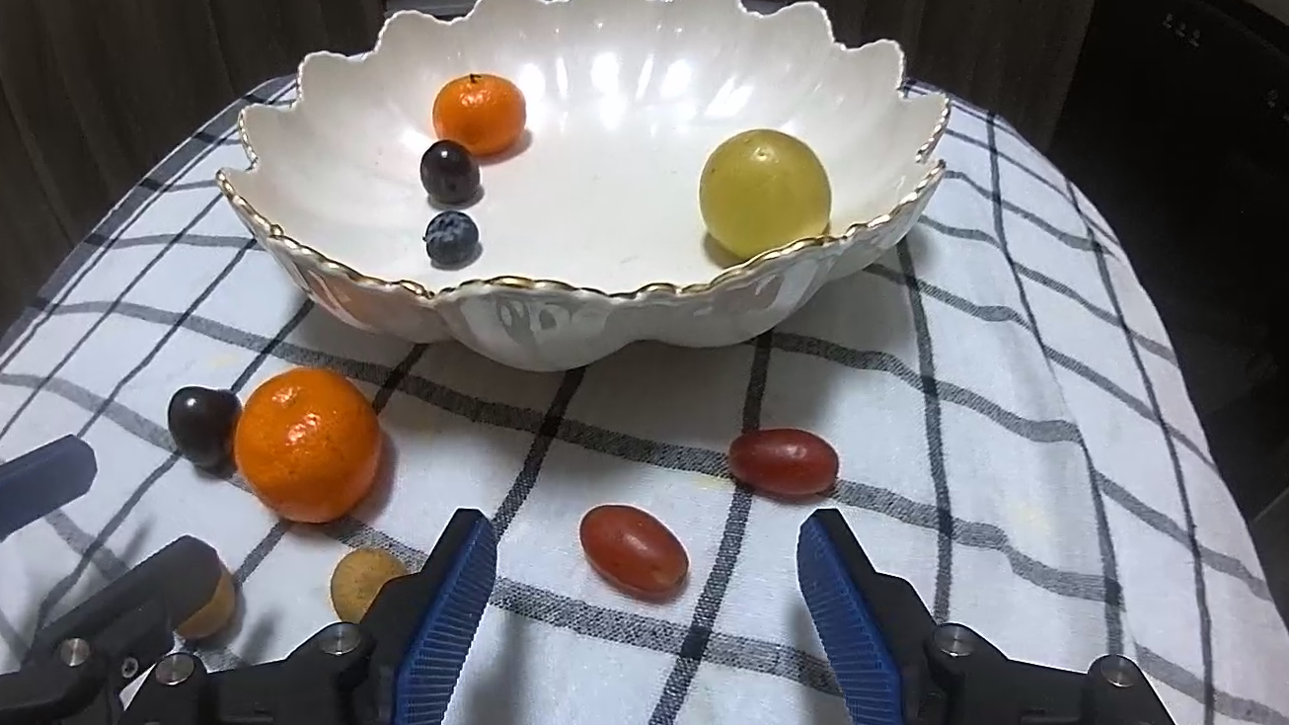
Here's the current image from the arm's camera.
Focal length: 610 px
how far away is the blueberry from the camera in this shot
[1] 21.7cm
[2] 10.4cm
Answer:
1
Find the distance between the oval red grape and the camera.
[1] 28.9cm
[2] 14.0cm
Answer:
2
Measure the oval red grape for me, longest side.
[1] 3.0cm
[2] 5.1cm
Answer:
1
